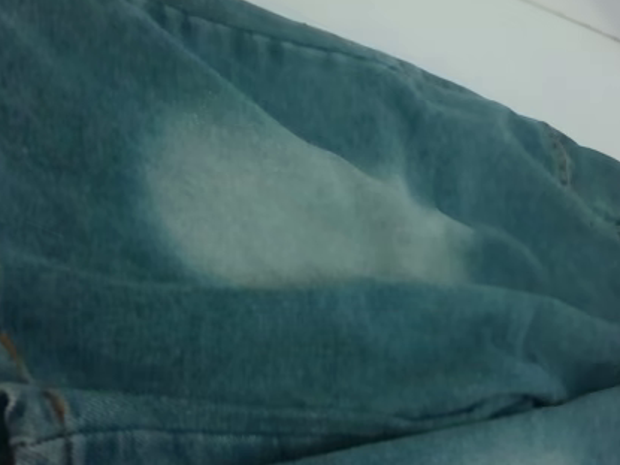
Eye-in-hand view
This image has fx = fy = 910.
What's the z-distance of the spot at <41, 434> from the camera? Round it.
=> About 21 cm
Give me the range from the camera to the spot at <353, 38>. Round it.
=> About 46 cm
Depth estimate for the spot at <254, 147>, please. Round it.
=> About 35 cm
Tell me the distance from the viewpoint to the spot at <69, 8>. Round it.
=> About 30 cm
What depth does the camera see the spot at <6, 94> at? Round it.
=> About 27 cm
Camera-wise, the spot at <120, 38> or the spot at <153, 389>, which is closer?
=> The spot at <153, 389>
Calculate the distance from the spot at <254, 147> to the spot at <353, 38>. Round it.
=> About 14 cm
